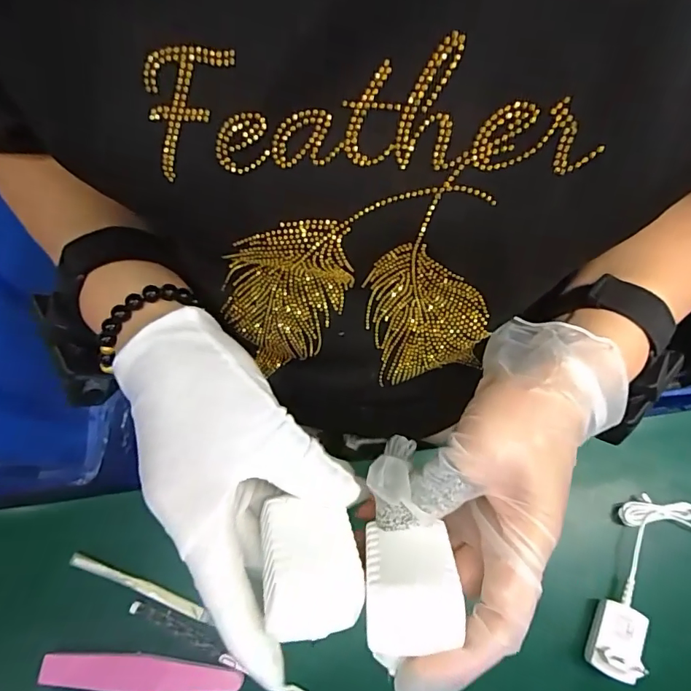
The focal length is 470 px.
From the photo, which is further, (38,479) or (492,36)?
(38,479)

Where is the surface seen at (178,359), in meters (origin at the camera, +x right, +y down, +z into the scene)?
(-0.071, 0.006, 0.203)

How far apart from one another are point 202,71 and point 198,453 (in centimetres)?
13.9

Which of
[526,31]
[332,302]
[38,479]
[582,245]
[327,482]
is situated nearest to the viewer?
[526,31]

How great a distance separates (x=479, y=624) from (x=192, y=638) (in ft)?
1.156

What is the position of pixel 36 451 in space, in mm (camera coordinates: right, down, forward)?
(-423, 147, 658)

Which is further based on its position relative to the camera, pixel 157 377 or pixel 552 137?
pixel 157 377

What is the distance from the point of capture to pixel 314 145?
169 mm

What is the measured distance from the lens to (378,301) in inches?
9.58

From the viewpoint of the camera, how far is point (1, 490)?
661 millimetres

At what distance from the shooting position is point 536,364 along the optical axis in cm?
21.9

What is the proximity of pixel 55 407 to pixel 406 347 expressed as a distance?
2.063 ft

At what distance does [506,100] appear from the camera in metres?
0.147

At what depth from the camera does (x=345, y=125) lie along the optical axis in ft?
0.538

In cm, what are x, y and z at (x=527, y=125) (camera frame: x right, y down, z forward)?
(5.8, -7.0, 15.0)

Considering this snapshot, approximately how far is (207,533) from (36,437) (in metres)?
0.600

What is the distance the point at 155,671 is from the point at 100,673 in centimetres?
4.9

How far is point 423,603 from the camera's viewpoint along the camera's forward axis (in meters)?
0.177

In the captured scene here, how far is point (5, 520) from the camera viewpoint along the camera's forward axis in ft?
1.602

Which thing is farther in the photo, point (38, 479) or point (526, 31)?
point (38, 479)

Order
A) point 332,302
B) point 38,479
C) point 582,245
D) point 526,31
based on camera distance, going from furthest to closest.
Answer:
point 38,479
point 332,302
point 582,245
point 526,31

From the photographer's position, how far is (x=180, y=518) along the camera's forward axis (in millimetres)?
188

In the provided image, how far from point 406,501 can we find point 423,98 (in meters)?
0.158
